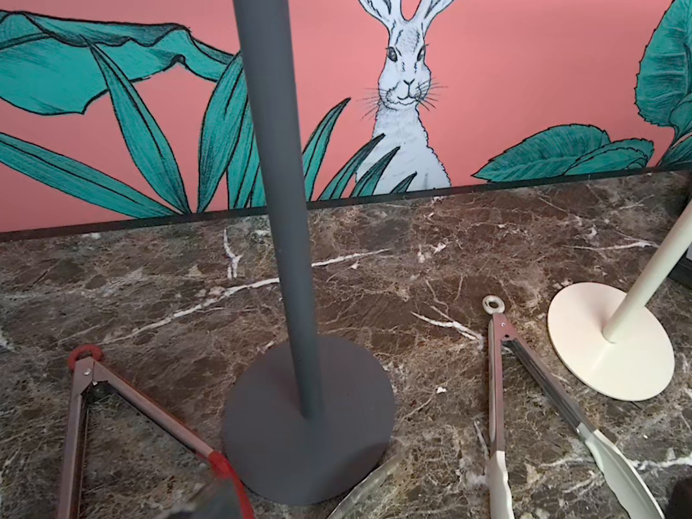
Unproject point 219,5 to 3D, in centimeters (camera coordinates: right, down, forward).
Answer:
(-11.1, -22.0, 43.8)

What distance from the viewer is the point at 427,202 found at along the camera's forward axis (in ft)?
1.881

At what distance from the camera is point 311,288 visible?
0.898 ft

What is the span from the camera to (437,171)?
1.994ft

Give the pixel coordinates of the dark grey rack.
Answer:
(264, 141)

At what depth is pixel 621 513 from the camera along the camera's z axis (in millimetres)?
323

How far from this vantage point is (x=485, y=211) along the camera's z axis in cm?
56.4

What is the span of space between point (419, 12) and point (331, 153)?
0.187m

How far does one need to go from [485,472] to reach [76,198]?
498 millimetres

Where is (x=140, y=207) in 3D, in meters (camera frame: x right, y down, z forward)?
(-0.225, -0.057, 0.570)

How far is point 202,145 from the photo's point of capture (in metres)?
0.531

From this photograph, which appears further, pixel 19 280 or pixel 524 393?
pixel 19 280

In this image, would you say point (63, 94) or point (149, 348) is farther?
point (63, 94)

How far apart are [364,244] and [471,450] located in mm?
248

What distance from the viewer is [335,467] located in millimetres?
360

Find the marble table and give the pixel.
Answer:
[33,309]

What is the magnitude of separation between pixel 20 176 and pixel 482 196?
506 mm

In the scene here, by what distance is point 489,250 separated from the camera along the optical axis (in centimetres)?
51.7

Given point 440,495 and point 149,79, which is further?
point 149,79
